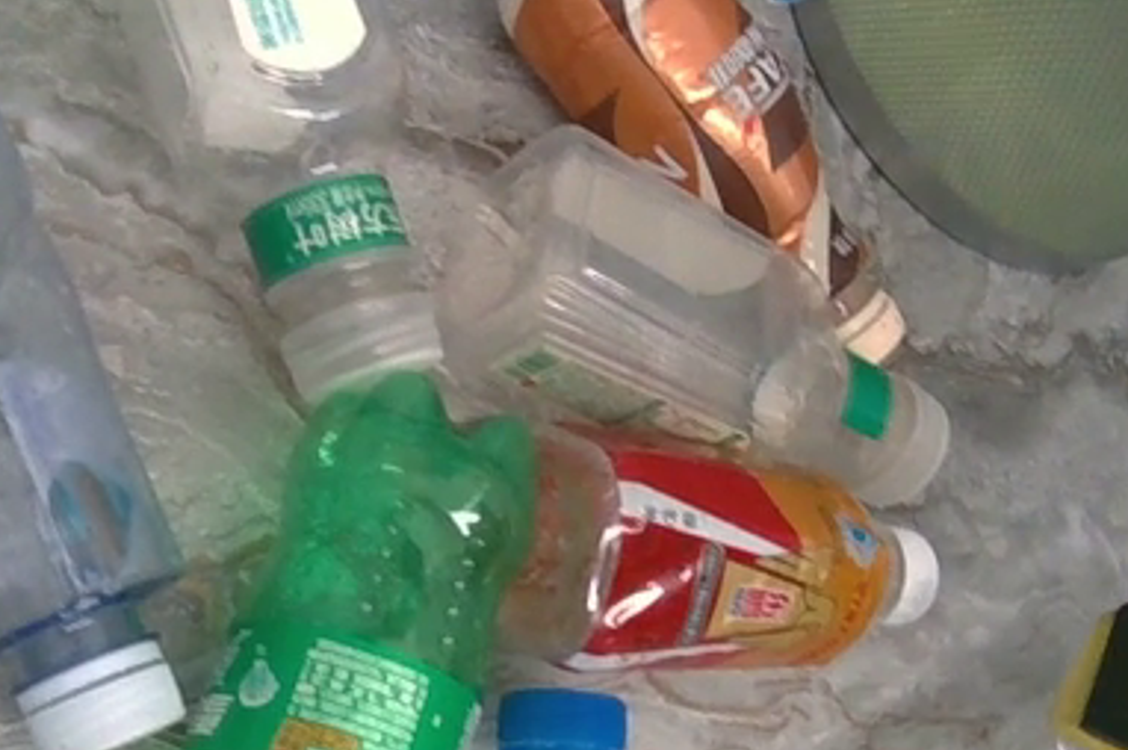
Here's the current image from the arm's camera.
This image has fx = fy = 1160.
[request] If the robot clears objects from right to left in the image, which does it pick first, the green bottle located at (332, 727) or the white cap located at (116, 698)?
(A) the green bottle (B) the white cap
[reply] (A) the green bottle
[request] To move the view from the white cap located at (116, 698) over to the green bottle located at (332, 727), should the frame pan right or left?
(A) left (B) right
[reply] (B) right
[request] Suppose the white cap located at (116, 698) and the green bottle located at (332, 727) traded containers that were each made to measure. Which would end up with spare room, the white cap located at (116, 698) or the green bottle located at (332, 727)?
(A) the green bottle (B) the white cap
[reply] (B) the white cap
